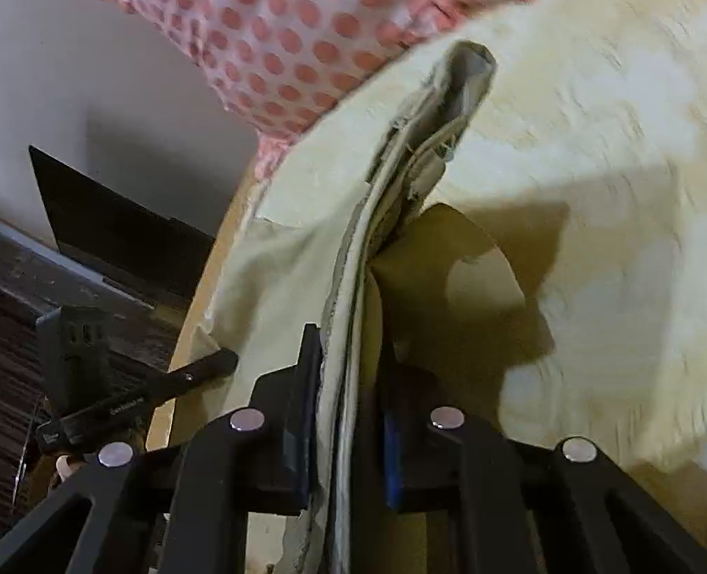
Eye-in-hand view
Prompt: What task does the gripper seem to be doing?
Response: Handling or folding a piece of cloth

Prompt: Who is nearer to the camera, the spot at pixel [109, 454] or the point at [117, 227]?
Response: spot at pixel [109, 454]

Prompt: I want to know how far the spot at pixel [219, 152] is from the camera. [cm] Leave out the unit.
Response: 91

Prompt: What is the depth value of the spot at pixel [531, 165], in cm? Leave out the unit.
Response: 16

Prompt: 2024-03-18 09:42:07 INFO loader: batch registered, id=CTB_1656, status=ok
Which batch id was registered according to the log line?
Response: The registered batch id is CTB_1656.

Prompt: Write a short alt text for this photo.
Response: A black two-fingered gripper pinches a beige piece of fabric above a pale patterned bed-like surface.

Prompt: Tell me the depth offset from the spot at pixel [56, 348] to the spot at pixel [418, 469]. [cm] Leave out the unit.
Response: -20

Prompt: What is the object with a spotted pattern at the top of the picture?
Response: It looks like a pillow or cushion with pinkish-red dots on a pale background.

